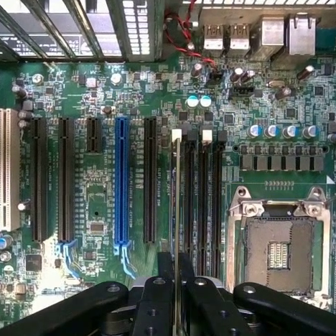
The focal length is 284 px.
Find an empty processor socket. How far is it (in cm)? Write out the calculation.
Pixel: (278, 248)
Edges: (246, 254), (311, 256)
Size in pixels = √((311 − 246)² + (256 − 254)²) = 65 px
Physical size ≈ 4.9 cm
Distance = focal length × physical size / size in pixels = 284 × 4.9 / 65 = 21.4 cm
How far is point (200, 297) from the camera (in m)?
0.096
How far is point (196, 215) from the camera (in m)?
0.208
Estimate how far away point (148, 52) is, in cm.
19.1
